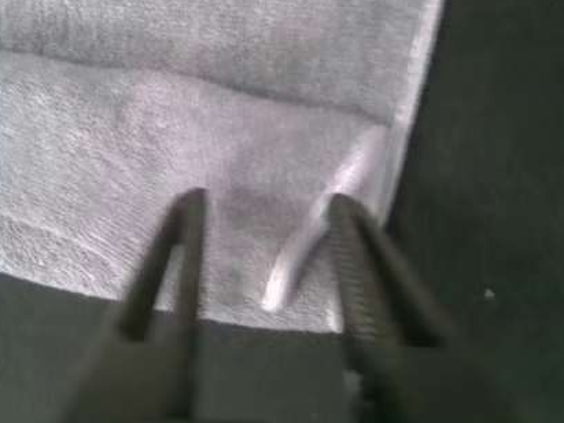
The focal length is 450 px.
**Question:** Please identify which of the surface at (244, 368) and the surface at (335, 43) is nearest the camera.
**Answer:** the surface at (335, 43)

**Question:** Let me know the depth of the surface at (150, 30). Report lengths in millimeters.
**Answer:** about 161 millimetres

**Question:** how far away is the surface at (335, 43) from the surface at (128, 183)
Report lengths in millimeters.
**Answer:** about 88 millimetres

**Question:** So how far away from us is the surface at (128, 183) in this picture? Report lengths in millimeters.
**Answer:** about 160 millimetres

